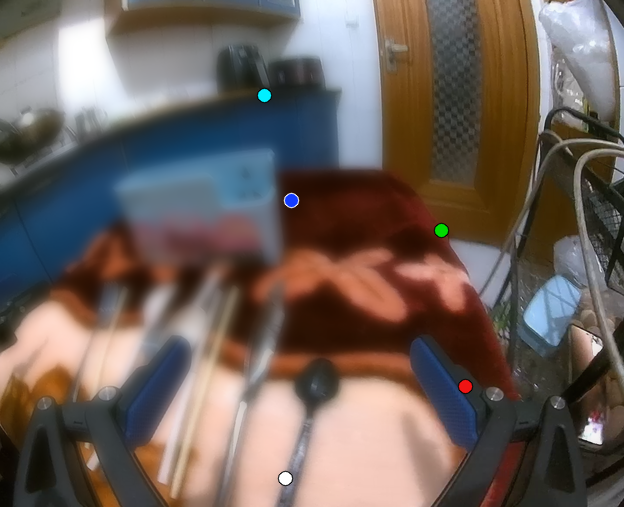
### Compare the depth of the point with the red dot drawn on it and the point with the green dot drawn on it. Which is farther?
the point with the green dot drawn on it

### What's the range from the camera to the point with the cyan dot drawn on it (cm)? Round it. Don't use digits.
ninety-six centimetres

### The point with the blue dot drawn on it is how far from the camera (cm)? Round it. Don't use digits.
forty-two centimetres

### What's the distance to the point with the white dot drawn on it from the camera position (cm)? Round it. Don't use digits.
eleven centimetres

